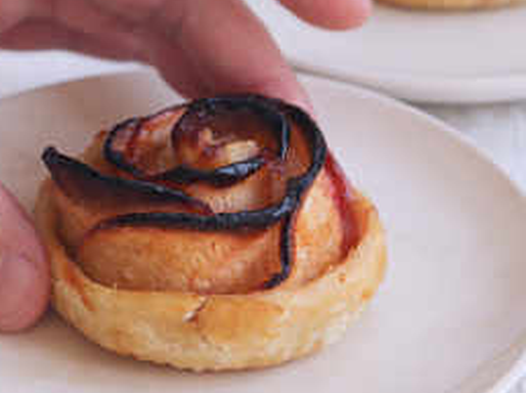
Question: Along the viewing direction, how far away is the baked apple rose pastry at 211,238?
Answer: 0.44 m

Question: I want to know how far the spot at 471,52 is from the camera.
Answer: 0.57 m

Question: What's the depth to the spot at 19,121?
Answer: 0.52 m

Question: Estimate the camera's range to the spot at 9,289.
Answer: 0.44 m

